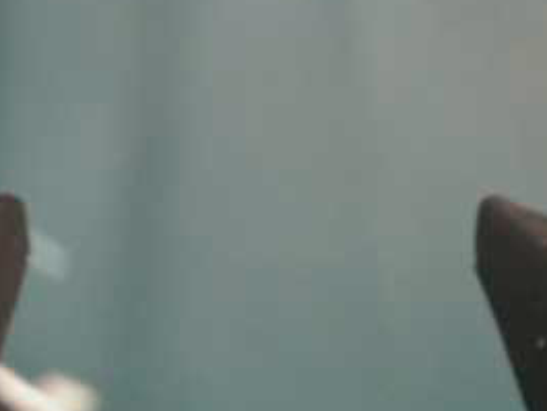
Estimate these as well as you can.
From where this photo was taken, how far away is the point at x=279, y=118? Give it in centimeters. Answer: 46.3 centimeters
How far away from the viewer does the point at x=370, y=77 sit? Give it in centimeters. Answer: 48.5 centimeters
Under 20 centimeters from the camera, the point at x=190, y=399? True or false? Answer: false
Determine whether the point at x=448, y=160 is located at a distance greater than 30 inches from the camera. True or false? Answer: false
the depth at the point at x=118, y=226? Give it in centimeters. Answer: 42.5 centimeters
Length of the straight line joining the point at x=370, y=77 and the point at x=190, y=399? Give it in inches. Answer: 5.8 inches
